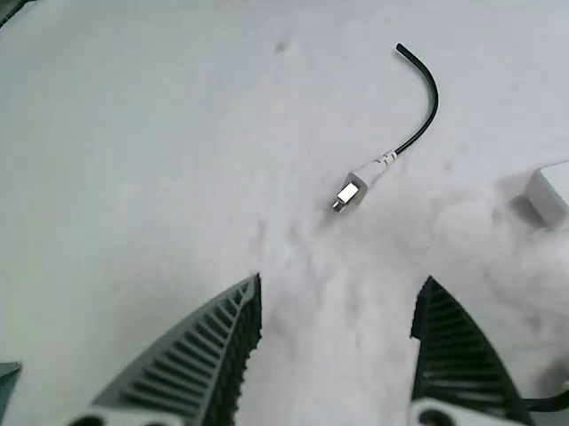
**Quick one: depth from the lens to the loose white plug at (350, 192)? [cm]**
It's about 19.9 cm away.

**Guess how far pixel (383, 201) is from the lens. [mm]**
Its depth is about 209 mm.

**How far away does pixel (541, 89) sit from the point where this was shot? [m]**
0.225 m from the camera.

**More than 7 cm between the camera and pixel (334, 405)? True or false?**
true

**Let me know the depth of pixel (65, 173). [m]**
Close to 0.255 m.

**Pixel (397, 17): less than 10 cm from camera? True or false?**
false

